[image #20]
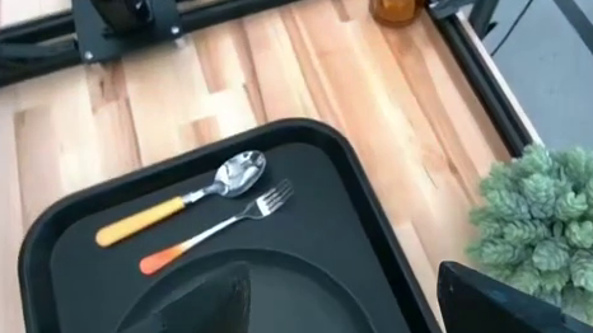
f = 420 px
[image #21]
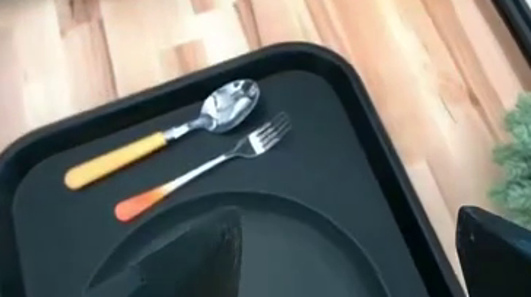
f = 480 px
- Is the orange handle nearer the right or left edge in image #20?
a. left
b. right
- a. left
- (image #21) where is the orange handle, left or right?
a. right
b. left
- b. left
